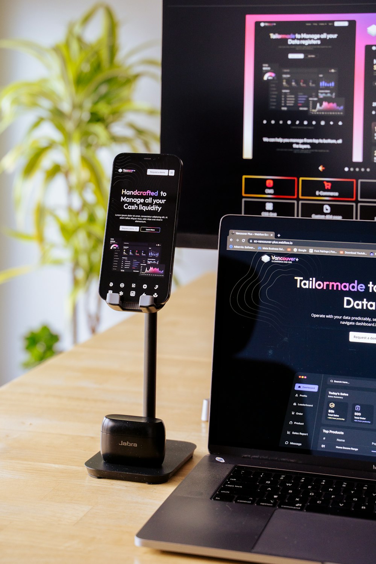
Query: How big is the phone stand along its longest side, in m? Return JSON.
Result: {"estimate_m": 0.178}
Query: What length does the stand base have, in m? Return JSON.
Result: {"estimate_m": 0.098}
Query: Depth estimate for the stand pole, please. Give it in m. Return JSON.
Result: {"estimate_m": 0.911}
